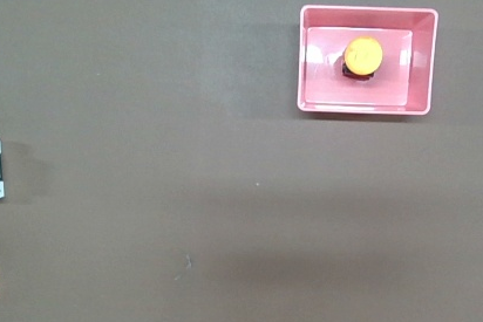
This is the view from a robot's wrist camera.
Query: Of left or right, which half of the picture lacks the yellow button @ (364,53)?
Result: left
Query: Scanning sideways across the image, starting from which edge, left or right, would the yellow button @ (364,53) turn up sooner?
Result: right
